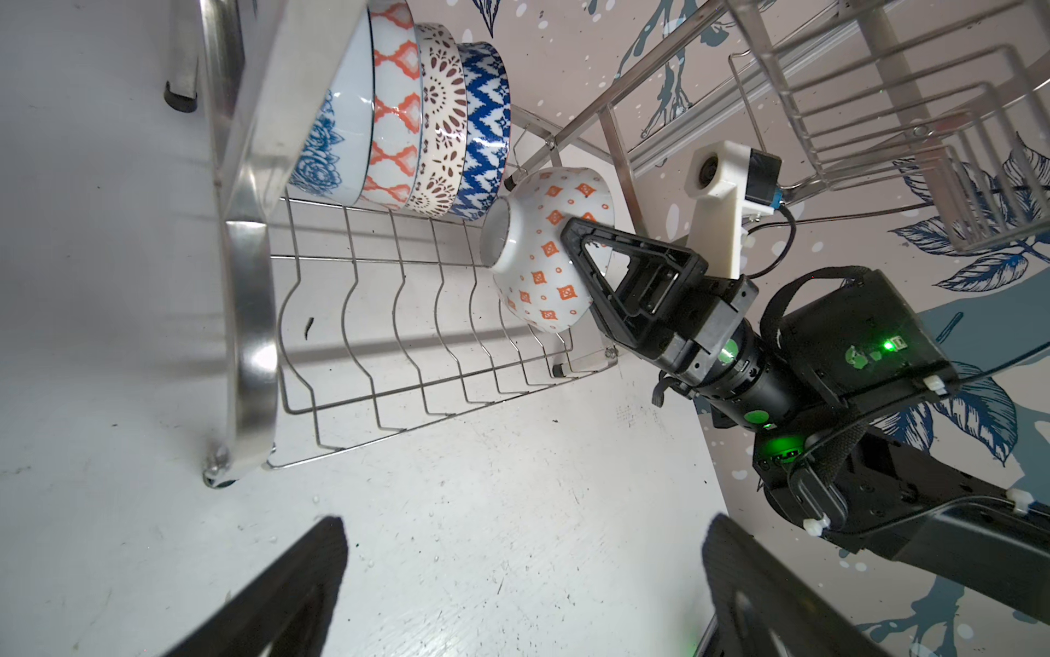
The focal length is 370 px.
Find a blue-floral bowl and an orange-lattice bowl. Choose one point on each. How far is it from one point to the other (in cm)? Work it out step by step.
Blue-floral bowl: pixel (324, 148), depth: about 17.8 cm
Orange-lattice bowl: pixel (395, 114), depth: about 18.5 cm
Difference across the image: about 3.7 cm
Depth difference = 18.5 - 17.8 = 0.7 cm
Distance = sqrt(difference across the image^2 + depth difference^2) = sqrt(3.7^2 + 0.7^2) = 3.8 cm
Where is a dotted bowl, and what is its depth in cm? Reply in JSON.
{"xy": [441, 125], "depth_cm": 21.1}
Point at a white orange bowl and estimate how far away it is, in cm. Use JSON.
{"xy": [540, 266], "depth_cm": 23.3}
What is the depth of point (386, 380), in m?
0.286
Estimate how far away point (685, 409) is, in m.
0.645
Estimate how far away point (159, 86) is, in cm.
23.8
